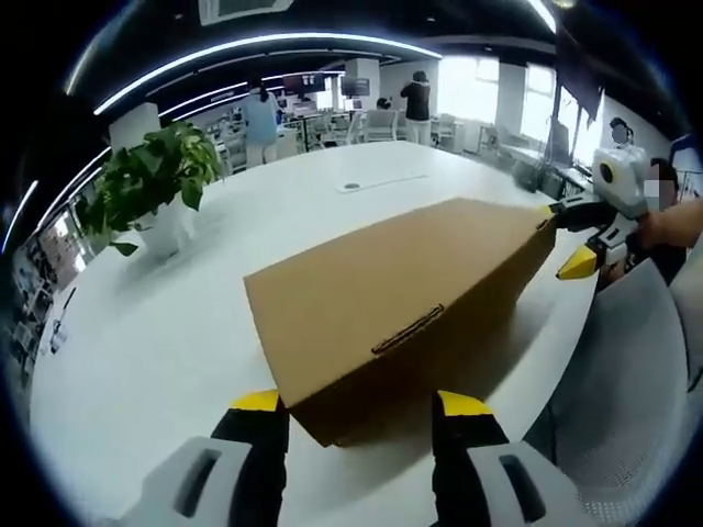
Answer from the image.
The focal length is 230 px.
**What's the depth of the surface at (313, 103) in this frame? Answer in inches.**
96.7 inches

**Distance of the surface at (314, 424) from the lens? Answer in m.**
0.099 metres

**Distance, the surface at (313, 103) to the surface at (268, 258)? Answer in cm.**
332.1 centimetres

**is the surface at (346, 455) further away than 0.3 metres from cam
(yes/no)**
no

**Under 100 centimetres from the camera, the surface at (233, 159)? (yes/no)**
no

